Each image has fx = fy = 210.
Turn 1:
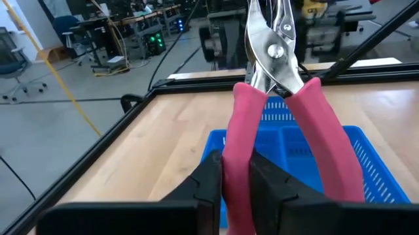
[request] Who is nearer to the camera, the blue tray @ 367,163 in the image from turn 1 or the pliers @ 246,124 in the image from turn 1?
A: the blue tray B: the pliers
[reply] B
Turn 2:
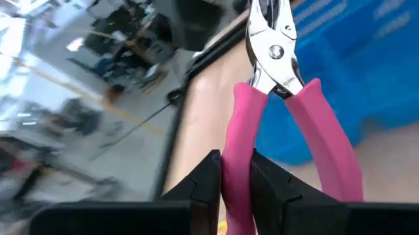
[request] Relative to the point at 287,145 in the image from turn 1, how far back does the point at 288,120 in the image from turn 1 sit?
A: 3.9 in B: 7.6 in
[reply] A
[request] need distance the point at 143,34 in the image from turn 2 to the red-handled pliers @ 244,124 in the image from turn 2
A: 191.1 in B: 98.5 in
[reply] A
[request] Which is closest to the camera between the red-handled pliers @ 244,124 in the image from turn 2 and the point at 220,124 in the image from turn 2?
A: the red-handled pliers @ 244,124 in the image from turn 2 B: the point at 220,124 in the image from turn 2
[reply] A
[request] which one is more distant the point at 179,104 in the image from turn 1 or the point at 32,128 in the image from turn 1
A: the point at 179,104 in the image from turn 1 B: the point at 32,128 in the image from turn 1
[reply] B
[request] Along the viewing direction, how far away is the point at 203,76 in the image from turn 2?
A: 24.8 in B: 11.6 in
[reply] A
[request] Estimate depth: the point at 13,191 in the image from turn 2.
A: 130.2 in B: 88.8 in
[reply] B
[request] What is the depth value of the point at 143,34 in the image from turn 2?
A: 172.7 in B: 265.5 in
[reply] A
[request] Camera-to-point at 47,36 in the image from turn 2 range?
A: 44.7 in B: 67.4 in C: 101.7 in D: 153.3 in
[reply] D
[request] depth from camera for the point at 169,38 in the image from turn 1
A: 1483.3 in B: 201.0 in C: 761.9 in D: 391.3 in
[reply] B
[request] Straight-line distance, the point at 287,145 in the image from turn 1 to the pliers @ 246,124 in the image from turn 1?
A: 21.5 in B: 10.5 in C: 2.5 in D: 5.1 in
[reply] B
